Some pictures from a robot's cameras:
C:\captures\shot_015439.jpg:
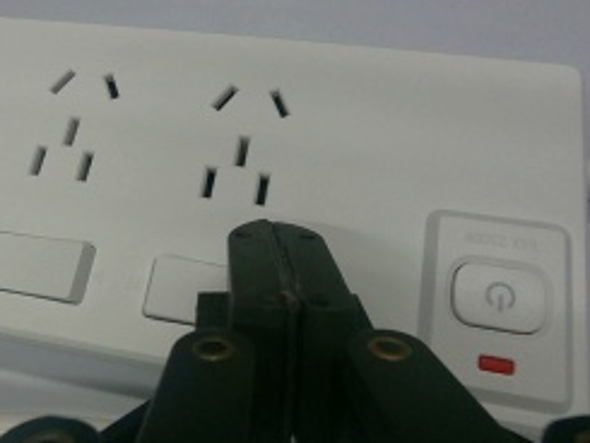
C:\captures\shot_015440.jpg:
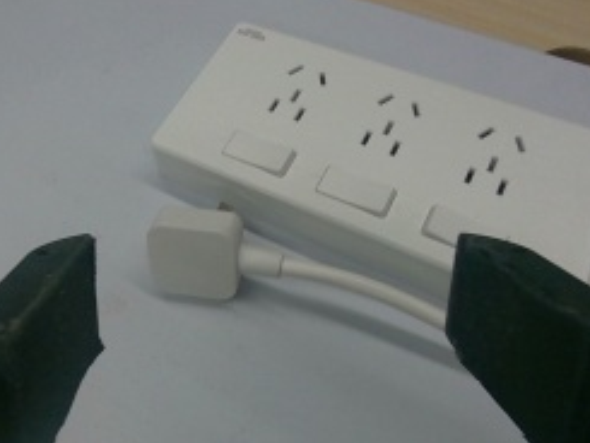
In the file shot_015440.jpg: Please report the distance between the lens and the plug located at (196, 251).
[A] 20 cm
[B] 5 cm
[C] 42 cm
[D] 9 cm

A

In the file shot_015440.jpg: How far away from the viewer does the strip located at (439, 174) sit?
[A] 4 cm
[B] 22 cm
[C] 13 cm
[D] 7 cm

B

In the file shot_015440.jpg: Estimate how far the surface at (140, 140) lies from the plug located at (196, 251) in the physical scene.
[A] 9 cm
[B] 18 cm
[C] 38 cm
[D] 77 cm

A

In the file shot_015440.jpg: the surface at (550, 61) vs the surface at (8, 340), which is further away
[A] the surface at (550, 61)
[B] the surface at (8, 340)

A

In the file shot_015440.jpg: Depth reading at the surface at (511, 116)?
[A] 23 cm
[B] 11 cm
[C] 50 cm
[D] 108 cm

A

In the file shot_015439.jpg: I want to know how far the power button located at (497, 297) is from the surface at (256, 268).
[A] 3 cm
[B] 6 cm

B

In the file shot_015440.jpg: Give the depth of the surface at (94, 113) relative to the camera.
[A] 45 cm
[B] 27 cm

B

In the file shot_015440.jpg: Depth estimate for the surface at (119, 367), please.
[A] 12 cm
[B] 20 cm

B

